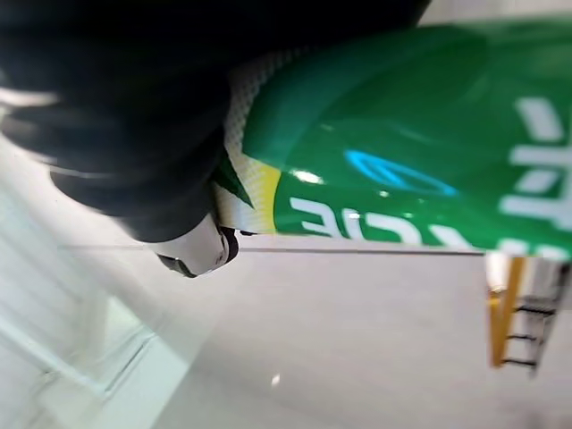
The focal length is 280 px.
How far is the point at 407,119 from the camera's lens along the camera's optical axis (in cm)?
5.8

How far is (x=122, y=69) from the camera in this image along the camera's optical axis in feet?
0.175

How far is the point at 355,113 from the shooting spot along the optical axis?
0.205 ft

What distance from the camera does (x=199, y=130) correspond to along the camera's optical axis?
0.070m

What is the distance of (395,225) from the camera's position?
3.23 inches

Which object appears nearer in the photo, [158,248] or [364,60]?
[364,60]

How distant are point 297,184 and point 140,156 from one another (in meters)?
0.039

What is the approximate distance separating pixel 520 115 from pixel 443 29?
0.085ft

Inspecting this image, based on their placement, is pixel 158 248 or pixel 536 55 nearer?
pixel 536 55

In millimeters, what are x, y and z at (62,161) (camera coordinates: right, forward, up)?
(-47, 64, 15)

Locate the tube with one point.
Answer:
[401, 170]

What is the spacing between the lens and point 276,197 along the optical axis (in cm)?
8.5

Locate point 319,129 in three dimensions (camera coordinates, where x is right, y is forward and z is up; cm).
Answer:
(1.1, 6.7, 2.3)

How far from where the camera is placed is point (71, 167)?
0.214 feet

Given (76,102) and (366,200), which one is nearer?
(76,102)

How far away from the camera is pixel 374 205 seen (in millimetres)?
77

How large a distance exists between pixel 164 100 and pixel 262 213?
4.3 cm

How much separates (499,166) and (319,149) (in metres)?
0.036
